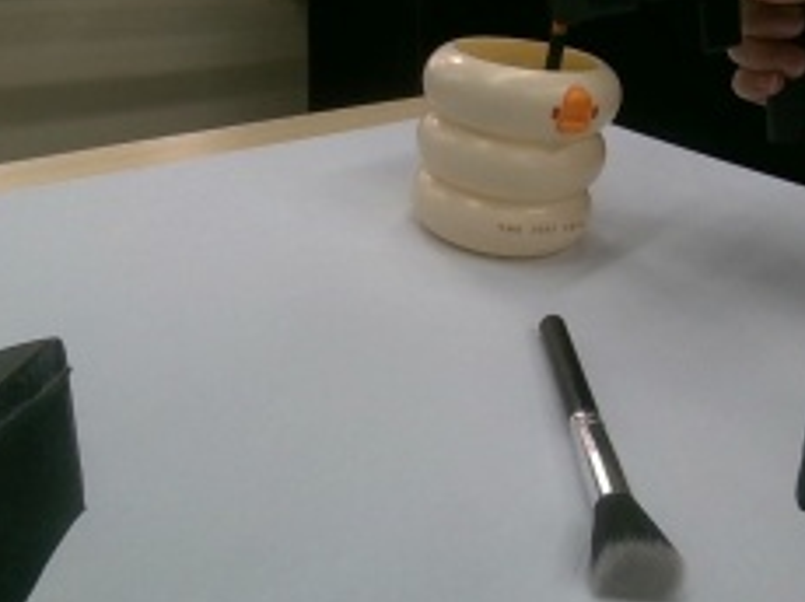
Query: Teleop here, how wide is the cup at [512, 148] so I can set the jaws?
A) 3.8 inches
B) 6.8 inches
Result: A) 3.8 inches
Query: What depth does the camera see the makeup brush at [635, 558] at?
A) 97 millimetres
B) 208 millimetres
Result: B) 208 millimetres
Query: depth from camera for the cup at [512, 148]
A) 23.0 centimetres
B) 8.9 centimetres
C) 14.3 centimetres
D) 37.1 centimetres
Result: D) 37.1 centimetres
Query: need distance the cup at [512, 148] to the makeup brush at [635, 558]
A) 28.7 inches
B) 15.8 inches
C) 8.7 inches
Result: C) 8.7 inches
